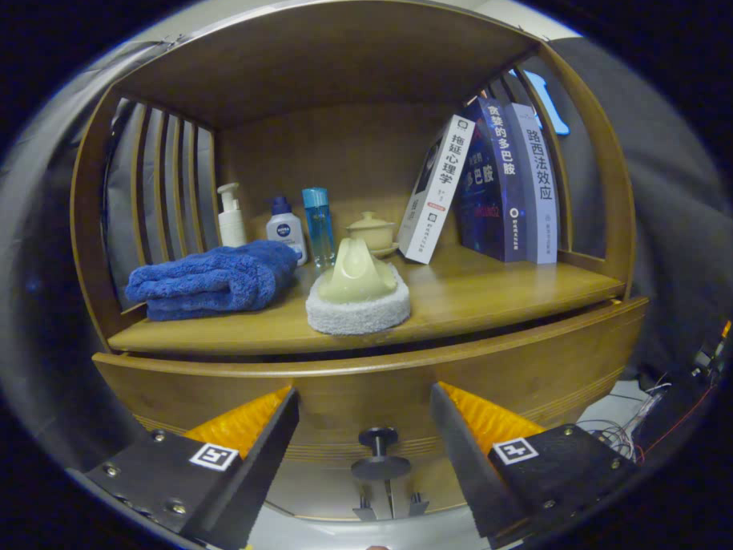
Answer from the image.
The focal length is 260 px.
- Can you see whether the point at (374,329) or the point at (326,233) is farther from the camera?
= point at (326,233)
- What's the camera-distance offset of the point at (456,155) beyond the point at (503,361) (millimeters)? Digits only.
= 168
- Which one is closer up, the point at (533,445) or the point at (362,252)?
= point at (533,445)
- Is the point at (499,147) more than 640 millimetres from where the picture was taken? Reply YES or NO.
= NO
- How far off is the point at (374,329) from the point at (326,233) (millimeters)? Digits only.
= 291
